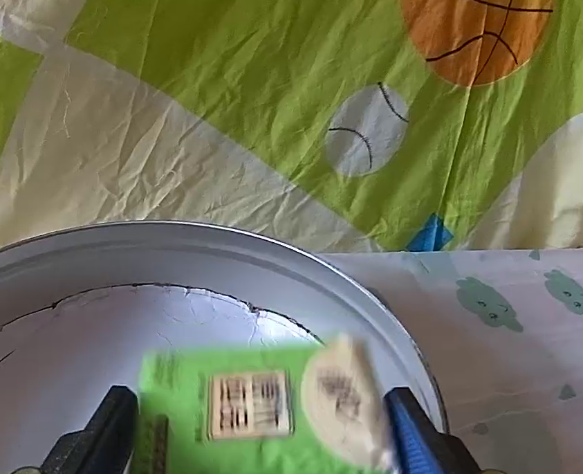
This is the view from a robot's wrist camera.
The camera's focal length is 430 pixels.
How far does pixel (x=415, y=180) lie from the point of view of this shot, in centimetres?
32
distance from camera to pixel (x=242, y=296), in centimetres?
24
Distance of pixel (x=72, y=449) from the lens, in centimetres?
8
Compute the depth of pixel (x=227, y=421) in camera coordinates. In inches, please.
4
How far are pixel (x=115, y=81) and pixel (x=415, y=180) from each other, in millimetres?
229
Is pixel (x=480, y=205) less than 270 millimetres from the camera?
no
